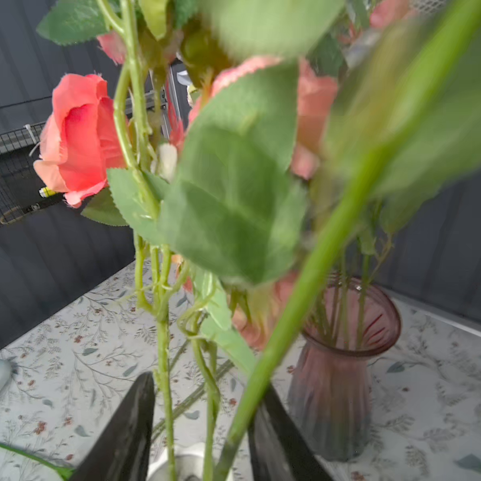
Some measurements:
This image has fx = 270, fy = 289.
**When packing items in order from the camera's right side to its left side, would the gripper be packed after the vase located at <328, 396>?**
yes

**Would the pink rose located at <80, 149> have to move leftward in the image to sit directly above or below the vase?**
no

**To keep the pink rose located at <80, 149> in view, which half of the photo should you cover, the right or left?**
right

**If the vase and the pink rose located at <80, 149> were towed in a line straight toward the camera, would the pink rose located at <80, 149> be in front?**
yes

